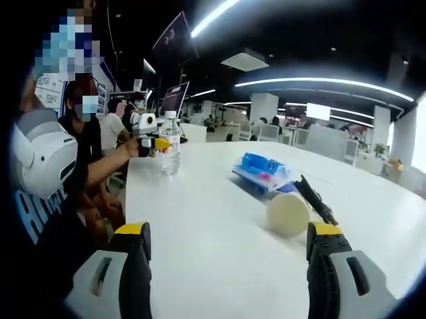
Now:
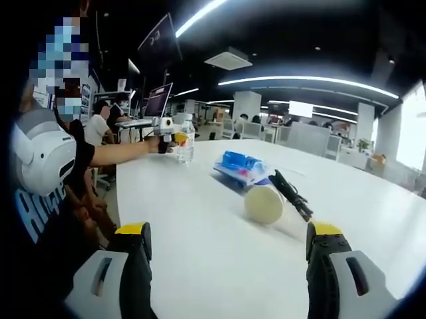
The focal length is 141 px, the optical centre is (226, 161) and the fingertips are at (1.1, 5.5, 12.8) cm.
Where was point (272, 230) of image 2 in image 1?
[295, 242]
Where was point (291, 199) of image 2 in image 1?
[319, 210]
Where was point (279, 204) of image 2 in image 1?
[306, 214]
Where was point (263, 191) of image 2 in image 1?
[289, 200]
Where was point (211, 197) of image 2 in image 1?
[229, 203]
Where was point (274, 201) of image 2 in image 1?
[301, 211]
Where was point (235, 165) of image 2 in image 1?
[256, 168]
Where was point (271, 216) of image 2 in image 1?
[296, 228]
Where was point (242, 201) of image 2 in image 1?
[264, 209]
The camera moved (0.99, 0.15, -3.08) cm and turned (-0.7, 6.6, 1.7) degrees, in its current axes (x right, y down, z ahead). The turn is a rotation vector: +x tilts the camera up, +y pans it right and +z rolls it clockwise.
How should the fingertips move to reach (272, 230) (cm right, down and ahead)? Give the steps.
Same point in image 1: (295, 242)
Lens distortion: too large to triangulate
Estimated depth: about 22.0 cm
Right of the camera: about 8.1 cm
Down from the camera: about 12.2 cm
From the fingertips = (right, down, depth) - fingertips = (8.1, 12.2, 22.0) - (1.1, 5.5, 12.8) = (7.0, 6.7, 9.2) cm
Would closing now pinch that exact spot? no
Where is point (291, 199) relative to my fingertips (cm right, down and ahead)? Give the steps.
Same point in image 1: (319, 210)
Lens distortion: too large to triangulate
Estimated depth: about 21.3 cm
Right of the camera: about 10.9 cm
Down from the camera: about 6.4 cm
From the fingertips = (right, down, depth) - fingertips = (10.9, 6.4, 21.3) - (1.1, 5.5, 12.8) = (9.8, 0.9, 8.5) cm
Would closing now pinch that exact spot? no
